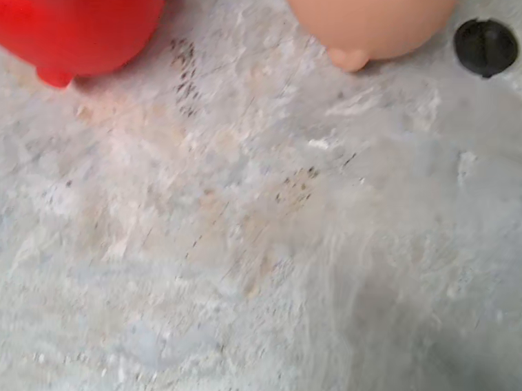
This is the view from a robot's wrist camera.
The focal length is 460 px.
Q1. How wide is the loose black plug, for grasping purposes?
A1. It measures about 1.5 inches.

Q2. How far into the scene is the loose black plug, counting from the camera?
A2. It's 11.1 inches away.

